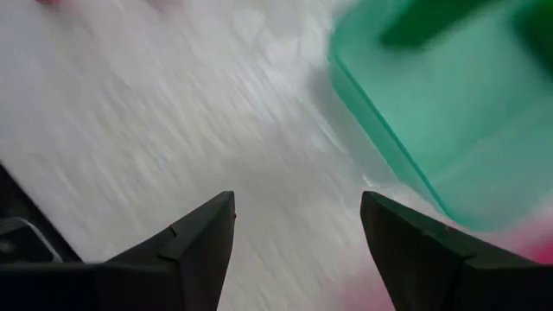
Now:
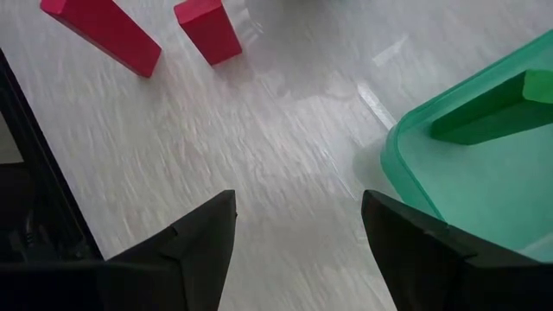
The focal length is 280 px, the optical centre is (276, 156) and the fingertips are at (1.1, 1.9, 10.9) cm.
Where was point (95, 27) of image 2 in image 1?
out of view
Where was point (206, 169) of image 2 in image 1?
[141, 106]
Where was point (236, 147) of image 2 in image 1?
[171, 78]
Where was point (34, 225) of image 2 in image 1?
out of view
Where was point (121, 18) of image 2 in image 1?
out of view
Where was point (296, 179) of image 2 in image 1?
[243, 107]
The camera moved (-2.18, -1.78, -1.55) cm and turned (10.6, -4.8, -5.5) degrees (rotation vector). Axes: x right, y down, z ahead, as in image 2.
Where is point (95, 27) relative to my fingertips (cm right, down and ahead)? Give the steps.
Match in image 1: out of view, so can't triangulate
Depth ≈ 17.6 cm
Right of the camera ≈ -11.5 cm
Down from the camera ≈ -8.2 cm
Offset = (right, down, depth) − fingertips = (-11.5, -8.2, 17.6) − (1.1, 1.9, 10.9) = (-12.6, -10.1, 6.7) cm
Between the fingers? no
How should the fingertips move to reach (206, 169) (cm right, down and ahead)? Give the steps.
Match in image 1: (141, 106)
Lens distortion: small
Without the rotation = (141, 106) rotated by (-10.6, 4.8, 5.5) degrees = (174, 148)
Parallax in x = 174 − 206 = -32 px
Pixels from centre = 174 − 276 = -102 px
Depth = (focal length × move right − pixels from centre × move ahead) ÷ parallax = (280 × (-2.18) − (-102) × (-1.55)) ÷ (-32) = (-610.4 − 158.1) ÷ (-32) = -768.5 ÷ (-32) = 24.0 cm
Right of the camera = (x − centre x) × depth ÷ focal length = (206 − 276) × 24.0 ÷ 280 = -6.0 cm
Down from the camera = (y − centre y) × depth ÷ focal length = (169 − 156) × 24.0 ÷ 280 = 1.1 cm
Offset = (right, down, depth) − fingertips = (-6.0, 1.1, 24.0) − (1.1, 1.9, 10.9) = (-7.1, -0.8, 13.1) cm
Between the fingers? no
